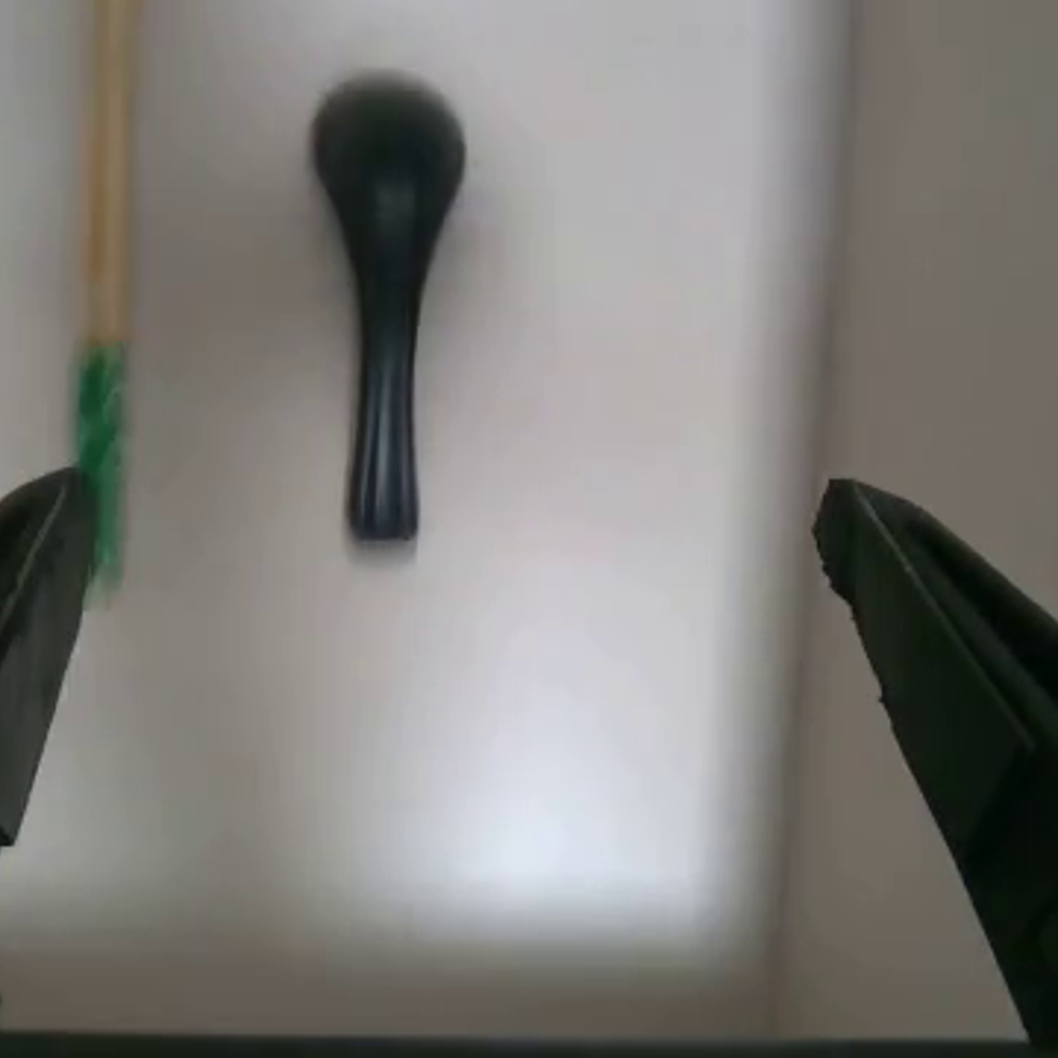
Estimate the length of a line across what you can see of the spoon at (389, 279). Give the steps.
True span ≈ 14.2 cm
Endpoints: (389, 77), (389, 542)
Span in pixels = 542 - 77 = 465 px
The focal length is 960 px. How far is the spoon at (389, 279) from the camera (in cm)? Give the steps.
Depth = focal length · true span / span in pixels = 960 · 14.2 / 465 = 29.3 cm
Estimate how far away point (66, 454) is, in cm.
30.4
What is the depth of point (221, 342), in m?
0.30
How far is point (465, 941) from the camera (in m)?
0.33
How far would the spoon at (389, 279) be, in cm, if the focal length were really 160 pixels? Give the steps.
Depth = focal length · true span / span in pixels = 160 · 14.2 / 465 = 4.9 cm
